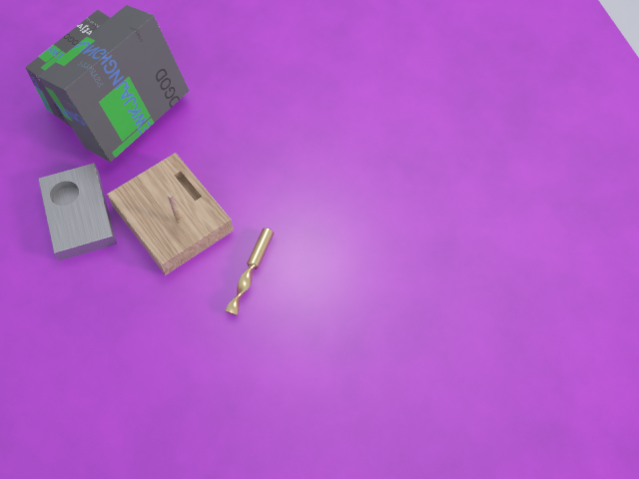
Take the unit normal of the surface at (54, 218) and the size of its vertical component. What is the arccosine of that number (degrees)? About 0 degrees
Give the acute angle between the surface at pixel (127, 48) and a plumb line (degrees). About 17 degrees
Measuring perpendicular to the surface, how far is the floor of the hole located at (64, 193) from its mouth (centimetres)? About 1 centimetre
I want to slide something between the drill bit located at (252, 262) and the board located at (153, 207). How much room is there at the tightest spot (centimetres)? About 2 centimetres
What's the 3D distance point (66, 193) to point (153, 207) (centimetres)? About 8 centimetres
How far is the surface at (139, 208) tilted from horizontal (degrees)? About 0 degrees
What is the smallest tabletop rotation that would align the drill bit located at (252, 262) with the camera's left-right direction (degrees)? About 70 degrees
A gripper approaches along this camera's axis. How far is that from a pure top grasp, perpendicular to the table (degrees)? About 28 degrees
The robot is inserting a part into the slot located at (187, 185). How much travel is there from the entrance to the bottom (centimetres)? About 1 centimetre
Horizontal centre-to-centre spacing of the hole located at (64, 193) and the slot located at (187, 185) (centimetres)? About 10 centimetres
